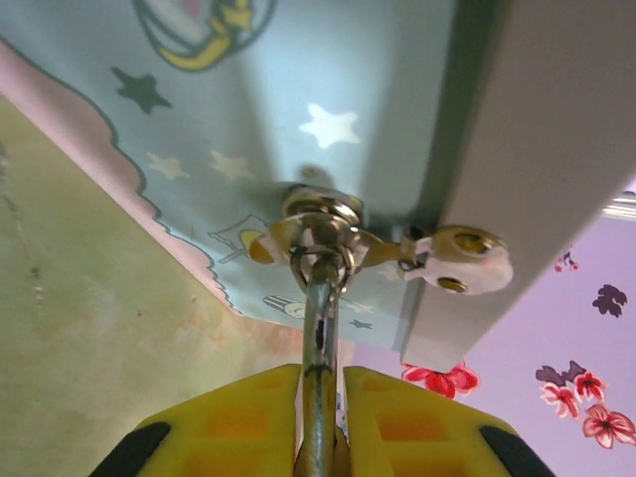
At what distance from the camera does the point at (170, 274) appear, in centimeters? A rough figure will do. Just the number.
10

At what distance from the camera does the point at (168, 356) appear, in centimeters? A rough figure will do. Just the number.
10

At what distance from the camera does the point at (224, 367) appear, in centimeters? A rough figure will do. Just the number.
14

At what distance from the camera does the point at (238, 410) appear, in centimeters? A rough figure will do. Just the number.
7

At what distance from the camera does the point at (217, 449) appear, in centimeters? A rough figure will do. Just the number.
6

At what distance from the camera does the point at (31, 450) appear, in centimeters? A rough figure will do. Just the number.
7

